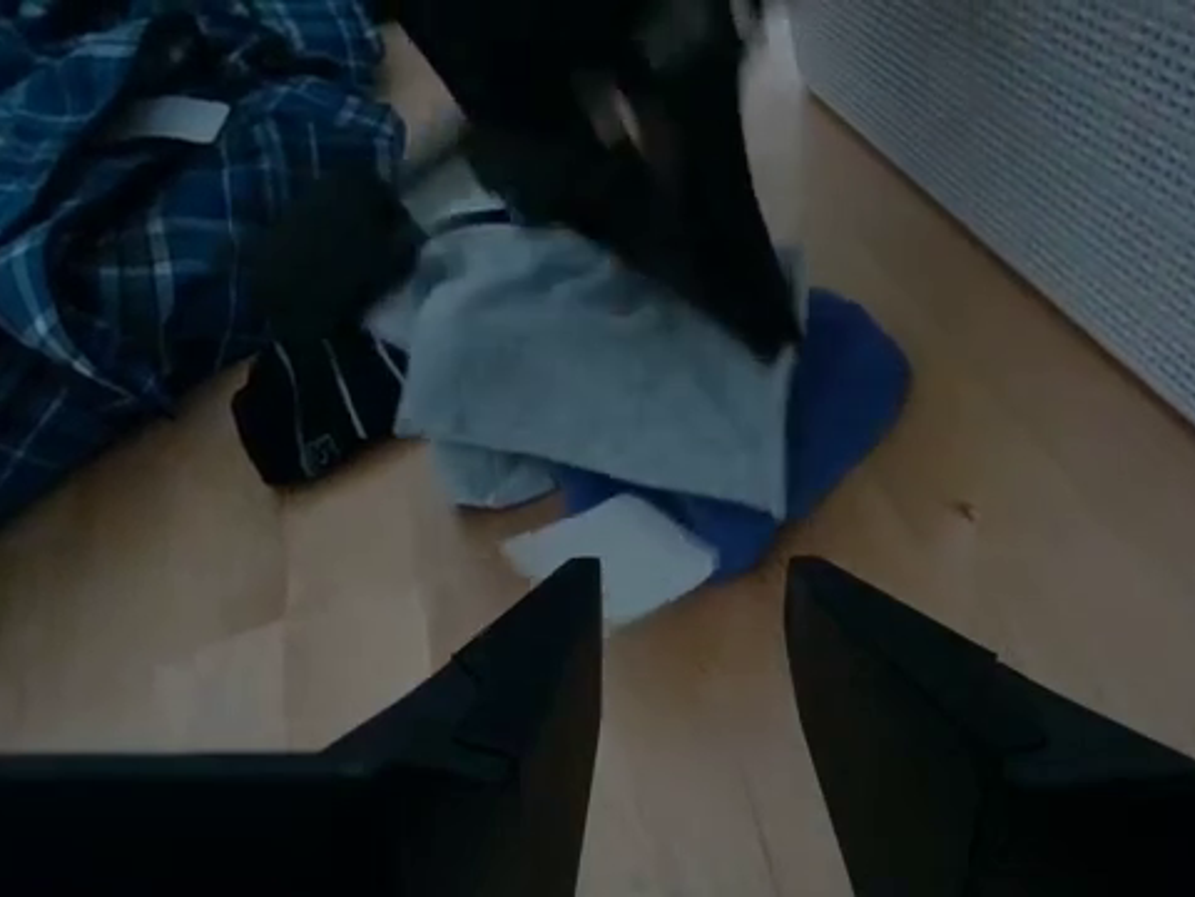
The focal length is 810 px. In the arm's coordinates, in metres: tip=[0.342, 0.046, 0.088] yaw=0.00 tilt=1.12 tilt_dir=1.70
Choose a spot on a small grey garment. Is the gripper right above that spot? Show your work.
Small grey garment: pixel (573, 370)
Spot straight below the gripper: (769, 810)
Gap right in the picture ~ -0.035 m
Gap up in the picture ~ 0.106 m
Picture right, in the arm's axes = (cos(yaw), sin(yaw)) = (cos(0.00), sin(0.00)) = (1.000, 0.000)
Picture up, in the arm's axes = (-sin(yaw), cos(yaw)) = (0.000, 1.000)
Move = gap right * picture right + gap up * picture up = -0.035 * (1.000, 0.000) + 0.106 * (0.000, 1.000) = (-0.035, 0.106) m
Target = tip + move = (0.342, 0.046) + (-0.035, 0.106) = (0.307, 0.152) m
Distance to move = sqrt((-0.035)**2 + 0.106**2) = 0.112 m
Lined up (within 0.02 m)? 0.112 >= 0.02, so no
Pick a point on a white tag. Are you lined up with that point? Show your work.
White tag: pixel (187, 120)
Spot straight below the gripper: (769, 810)
Gap right in the picture ~ -0.181 m
Gap up in the picture ~ 0.243 m
Picture right, in the arm's axes = (cos(yaw), sin(yaw)) = (cos(0.00), sin(0.00)) = (1.000, 0.000)
Picture up, in the arm's axes = (-sin(yaw), cos(yaw)) = (0.000, 1.000)
Move = gap right * picture right + gap up * picture up = -0.181 * (1.000, 0.000) + 0.243 * (0.000, 1.000) = (-0.181, 0.243) m
Target = tip + move = (0.342, 0.046) + (-0.181, 0.243) = (0.161, 0.289) m
Distance to move = sqrt((-0.181)**2 + 0.243**2) = 0.303 m
Lined up (within 0.02 m)? 0.303 >= 0.02, so no
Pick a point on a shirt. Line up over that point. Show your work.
Shirt: pixel (31, 307)
Spot straight below the gripper: (769, 810)
Gap right in the picture ~ -0.197 m
Gap up in the picture ~ 0.138 m
Picture right, in the arm's axes = (cos(yaw), sin(yaw)) = (cos(0.00), sin(0.00)) = (1.000, 0.000)
Picture up, in the arm's axes = (-sin(yaw), cos(yaw)) = (0.000, 1.000)
Move = gap right * picture right + gap up * picture up = -0.197 * (1.000, 0.000) + 0.138 * (0.000, 1.000) = (-0.197, 0.138) m
Target = tip + move = (0.342, 0.046) + (-0.197, 0.138) = (0.145, 0.184) m
Distance to move = sqrt((-0.197)**2 + 0.138**2) = 0.241 m
Lined up already (within 0.02 m)? 0.241 >= 0.02, so no
